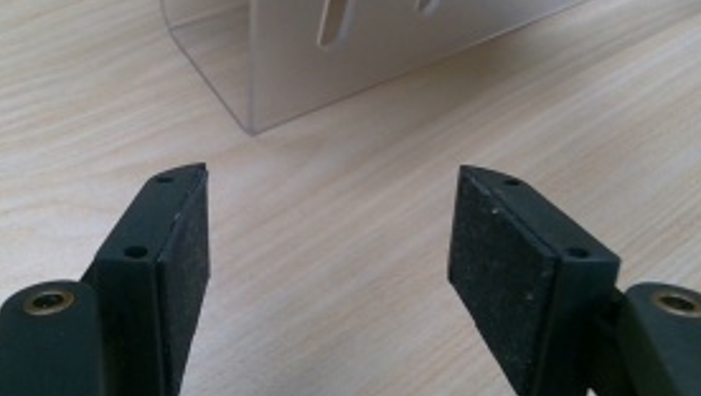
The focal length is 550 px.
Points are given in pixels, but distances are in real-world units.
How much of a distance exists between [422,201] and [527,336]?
0.325 feet

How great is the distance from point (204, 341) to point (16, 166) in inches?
3.37

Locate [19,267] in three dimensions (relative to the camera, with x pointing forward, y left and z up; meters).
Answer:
(0.144, 0.092, -0.019)

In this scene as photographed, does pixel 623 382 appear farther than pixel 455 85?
No

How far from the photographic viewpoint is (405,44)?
204 millimetres

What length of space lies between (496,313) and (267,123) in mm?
115

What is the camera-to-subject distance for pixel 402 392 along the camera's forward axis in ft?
0.47

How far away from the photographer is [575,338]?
8.2 cm

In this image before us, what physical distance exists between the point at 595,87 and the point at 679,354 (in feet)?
0.62

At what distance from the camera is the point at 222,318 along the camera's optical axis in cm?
14.6

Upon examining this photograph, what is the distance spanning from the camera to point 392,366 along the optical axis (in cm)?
14.5

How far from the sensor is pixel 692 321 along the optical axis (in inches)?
2.76

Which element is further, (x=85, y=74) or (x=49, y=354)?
(x=85, y=74)

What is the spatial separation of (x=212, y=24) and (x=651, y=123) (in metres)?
0.18

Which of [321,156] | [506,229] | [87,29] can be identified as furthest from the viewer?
[87,29]

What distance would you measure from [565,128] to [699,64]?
0.279 feet

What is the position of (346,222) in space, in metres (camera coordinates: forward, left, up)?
(0.172, 0.002, -0.008)

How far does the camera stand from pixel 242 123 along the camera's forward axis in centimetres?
19.0

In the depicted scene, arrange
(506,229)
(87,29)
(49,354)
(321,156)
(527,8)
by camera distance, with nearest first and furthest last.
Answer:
1. (49,354)
2. (506,229)
3. (321,156)
4. (87,29)
5. (527,8)

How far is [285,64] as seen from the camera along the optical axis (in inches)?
6.70

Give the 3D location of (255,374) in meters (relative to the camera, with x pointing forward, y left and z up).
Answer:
(0.138, 0.024, -0.045)

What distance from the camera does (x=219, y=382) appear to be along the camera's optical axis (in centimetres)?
13.5

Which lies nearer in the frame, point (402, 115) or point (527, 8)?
point (402, 115)
